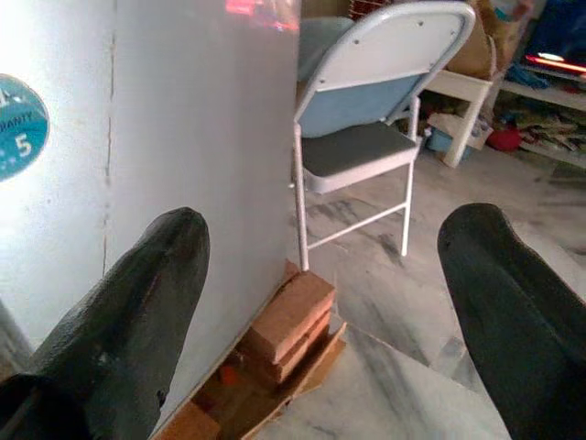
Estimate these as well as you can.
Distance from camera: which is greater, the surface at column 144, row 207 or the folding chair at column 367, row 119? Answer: folding chair at column 367, row 119
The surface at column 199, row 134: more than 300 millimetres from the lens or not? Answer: yes
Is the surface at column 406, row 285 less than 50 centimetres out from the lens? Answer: no
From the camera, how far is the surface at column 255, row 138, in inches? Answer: 19.8
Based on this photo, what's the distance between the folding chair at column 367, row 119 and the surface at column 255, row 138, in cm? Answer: 57.6
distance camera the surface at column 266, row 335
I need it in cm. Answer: 72.6
